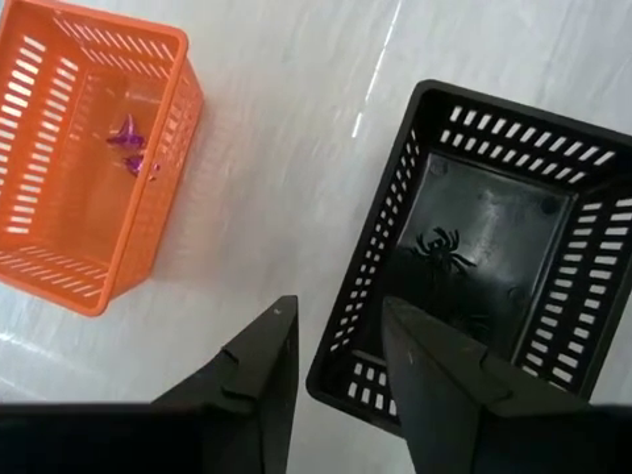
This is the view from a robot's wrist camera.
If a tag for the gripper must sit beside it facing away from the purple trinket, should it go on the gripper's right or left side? right
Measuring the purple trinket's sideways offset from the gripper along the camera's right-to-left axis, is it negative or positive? positive
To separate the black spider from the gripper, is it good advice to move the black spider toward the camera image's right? yes
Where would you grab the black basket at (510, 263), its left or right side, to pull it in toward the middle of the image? left
